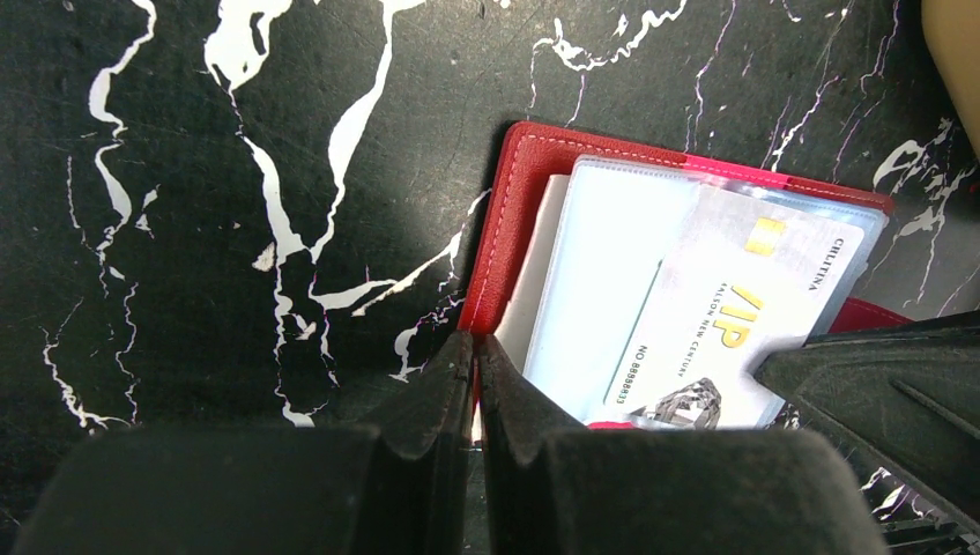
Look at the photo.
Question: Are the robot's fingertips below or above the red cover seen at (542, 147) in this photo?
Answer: The robot's fingertips appear below the red cover seen at (542, 147) in the photo.

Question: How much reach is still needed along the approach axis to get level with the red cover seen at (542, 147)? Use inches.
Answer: About 1.1 inches along the axis.

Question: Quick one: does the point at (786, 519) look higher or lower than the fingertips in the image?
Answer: In the image, the point at (786, 519) appears lower than the fingertips.

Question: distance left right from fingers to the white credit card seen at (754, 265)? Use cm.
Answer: Approximately 9.2 centimeters right.

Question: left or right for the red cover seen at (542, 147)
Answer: The red cover seen at (542, 147)? right.

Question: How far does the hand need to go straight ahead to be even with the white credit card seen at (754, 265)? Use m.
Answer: Something like 0.027 meters.

